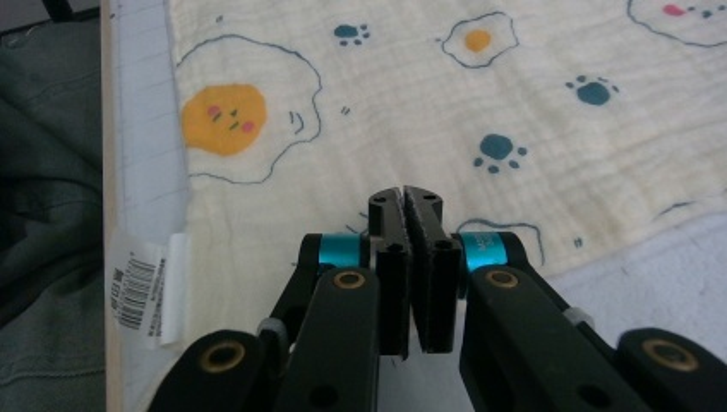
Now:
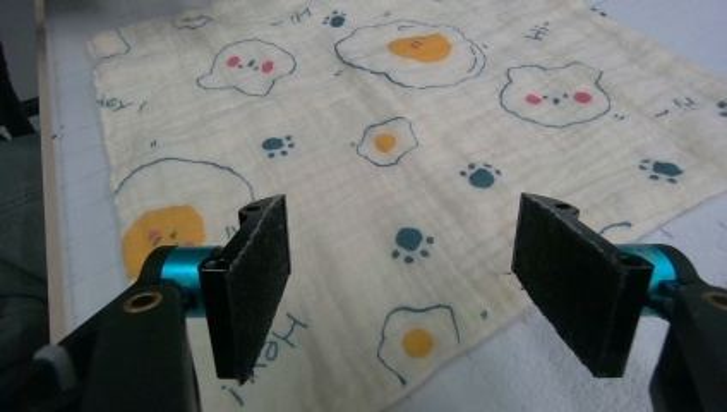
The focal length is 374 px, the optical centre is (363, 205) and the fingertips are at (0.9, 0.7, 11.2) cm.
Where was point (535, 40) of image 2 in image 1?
out of view
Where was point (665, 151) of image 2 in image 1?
out of view
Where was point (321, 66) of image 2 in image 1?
out of view
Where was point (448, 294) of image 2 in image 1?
[536, 213]
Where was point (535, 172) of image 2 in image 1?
[665, 95]
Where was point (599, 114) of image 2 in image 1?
out of view
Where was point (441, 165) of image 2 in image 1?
[544, 72]
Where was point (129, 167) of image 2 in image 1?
[193, 41]
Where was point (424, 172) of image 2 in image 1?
[522, 77]
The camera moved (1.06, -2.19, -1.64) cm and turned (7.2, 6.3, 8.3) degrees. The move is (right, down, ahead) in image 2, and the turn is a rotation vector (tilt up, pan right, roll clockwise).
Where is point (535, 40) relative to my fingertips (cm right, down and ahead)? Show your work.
Match in image 1: out of view, so can't triangulate
Depth ~ 22.4 cm
Right of the camera ~ 10.4 cm
Down from the camera ~ -10.0 cm
Offset = (right, down, depth) - fingertips = (10.4, -10.0, 22.4) - (0.9, 0.7, 11.2) = (9.5, -10.7, 11.2) cm
Between the fingers? no
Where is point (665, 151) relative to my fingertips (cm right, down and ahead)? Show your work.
Match in image 1: out of view, so can't triangulate
Depth ~ 16.7 cm
Right of the camera ~ 13.7 cm
Down from the camera ~ -2.4 cm
Offset = (right, down, depth) - fingertips = (13.7, -2.4, 16.7) - (0.9, 0.7, 11.2) = (12.8, -3.1, 5.5) cm
Between the fingers? no
